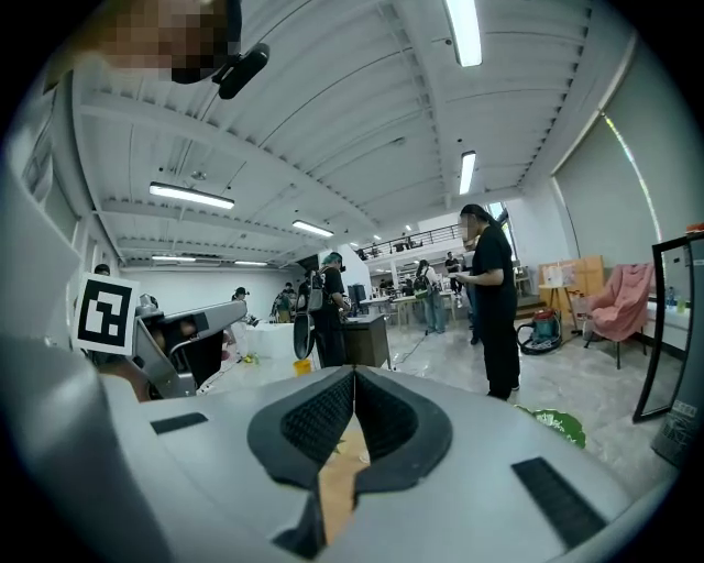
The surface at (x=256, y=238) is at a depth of 13.0 feet.
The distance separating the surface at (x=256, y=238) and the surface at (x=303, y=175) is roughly 8.7 feet.
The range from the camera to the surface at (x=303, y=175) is 6.8 feet.
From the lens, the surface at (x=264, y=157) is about 5.1 feet away.
